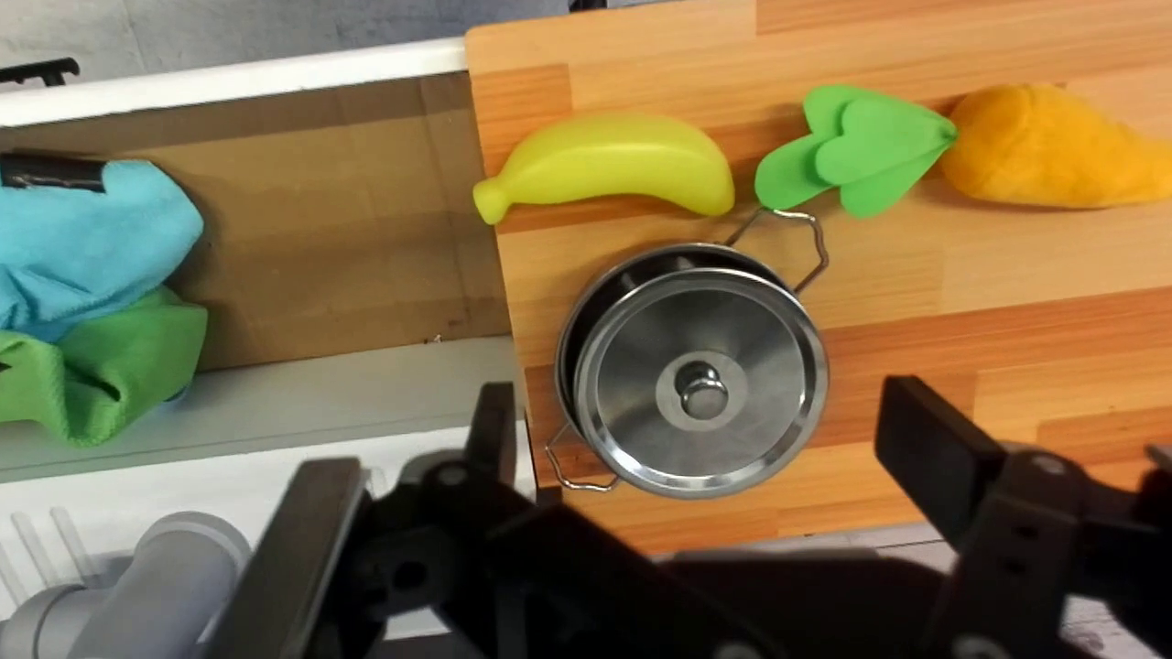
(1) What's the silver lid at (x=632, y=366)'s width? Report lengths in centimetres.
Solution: 9.7 cm
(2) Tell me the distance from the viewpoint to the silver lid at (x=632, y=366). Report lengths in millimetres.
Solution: 263 mm
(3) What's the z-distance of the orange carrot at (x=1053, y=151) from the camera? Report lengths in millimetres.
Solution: 233 mm
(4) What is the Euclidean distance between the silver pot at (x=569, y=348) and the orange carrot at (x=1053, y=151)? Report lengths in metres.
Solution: 0.185 m
